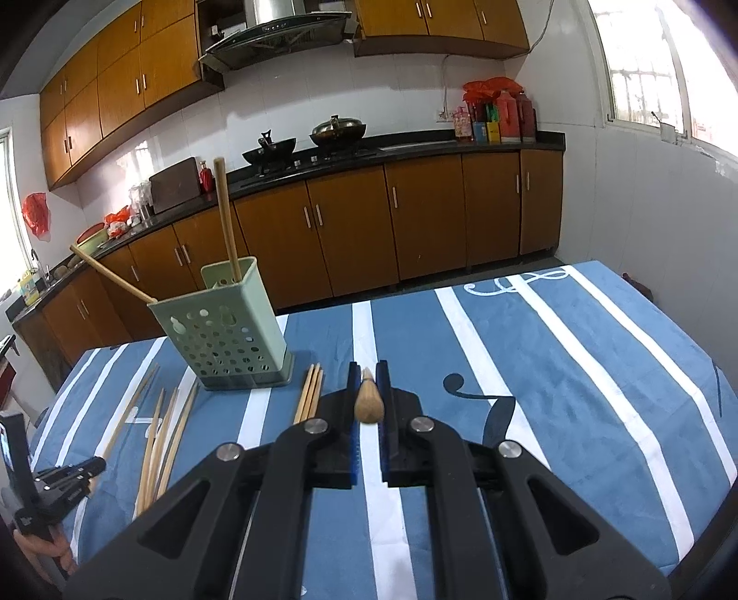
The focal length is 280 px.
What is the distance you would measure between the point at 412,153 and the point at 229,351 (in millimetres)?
1290

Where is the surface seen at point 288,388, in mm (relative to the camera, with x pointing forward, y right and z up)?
(314, -94, -103)

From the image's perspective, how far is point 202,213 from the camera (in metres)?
1.217

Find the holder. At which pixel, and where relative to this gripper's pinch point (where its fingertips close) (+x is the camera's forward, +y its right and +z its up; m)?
[226,327], offset (0.138, -0.147, 0.009)

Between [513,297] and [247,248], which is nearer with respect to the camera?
[513,297]

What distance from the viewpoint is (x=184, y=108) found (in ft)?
4.283

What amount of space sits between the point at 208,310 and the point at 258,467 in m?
0.230

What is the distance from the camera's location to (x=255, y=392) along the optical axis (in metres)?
0.315

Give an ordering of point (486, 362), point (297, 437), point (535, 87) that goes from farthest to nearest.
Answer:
point (535, 87), point (486, 362), point (297, 437)

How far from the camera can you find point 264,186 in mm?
1222

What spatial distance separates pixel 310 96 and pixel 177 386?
183.0 centimetres

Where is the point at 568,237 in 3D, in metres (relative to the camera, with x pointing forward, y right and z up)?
(1.506, 1.330, 0.426)

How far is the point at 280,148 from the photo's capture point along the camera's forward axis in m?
1.298

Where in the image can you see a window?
(655, 65)

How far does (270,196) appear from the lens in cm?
125.2

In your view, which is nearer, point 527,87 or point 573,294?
point 573,294

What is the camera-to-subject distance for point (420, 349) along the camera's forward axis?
13.40 inches

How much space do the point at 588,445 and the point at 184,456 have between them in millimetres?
419

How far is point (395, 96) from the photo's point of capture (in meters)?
1.524
